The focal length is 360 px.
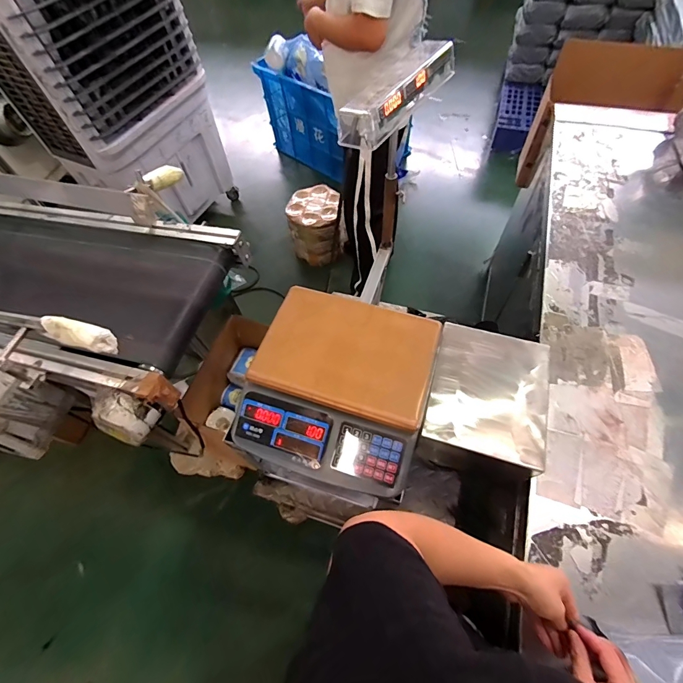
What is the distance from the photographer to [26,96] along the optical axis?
1343 millimetres

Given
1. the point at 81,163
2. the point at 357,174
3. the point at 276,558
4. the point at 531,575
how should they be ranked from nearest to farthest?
the point at 531,575, the point at 357,174, the point at 276,558, the point at 81,163

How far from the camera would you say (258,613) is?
1.329 meters

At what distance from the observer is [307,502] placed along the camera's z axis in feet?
2.906

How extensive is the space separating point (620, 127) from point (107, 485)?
2.124 metres

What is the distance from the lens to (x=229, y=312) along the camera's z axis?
1.570 meters

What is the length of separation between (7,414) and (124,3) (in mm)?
1537

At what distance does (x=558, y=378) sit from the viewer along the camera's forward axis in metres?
0.720

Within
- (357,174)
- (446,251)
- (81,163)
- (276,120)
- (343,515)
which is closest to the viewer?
(343,515)

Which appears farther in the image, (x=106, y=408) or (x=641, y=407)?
(x=641, y=407)

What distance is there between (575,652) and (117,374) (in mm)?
753

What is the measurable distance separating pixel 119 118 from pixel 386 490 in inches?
67.87

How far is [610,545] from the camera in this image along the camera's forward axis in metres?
0.576

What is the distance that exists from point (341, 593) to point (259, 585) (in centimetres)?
92.5

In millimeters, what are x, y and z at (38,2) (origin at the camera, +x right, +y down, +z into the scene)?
(-942, -1054, 1136)

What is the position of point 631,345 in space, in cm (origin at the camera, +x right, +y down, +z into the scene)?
(59.3, 0.8, 74.7)

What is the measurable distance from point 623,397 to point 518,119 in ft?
7.631

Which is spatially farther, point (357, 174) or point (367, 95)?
point (357, 174)

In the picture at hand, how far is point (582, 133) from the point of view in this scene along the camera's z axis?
1.129m

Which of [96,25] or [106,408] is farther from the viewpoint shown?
[96,25]

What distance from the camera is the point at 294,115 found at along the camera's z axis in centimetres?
222.0

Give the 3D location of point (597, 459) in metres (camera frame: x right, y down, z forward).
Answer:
(0.452, 0.209, 0.643)

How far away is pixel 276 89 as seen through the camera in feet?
6.995
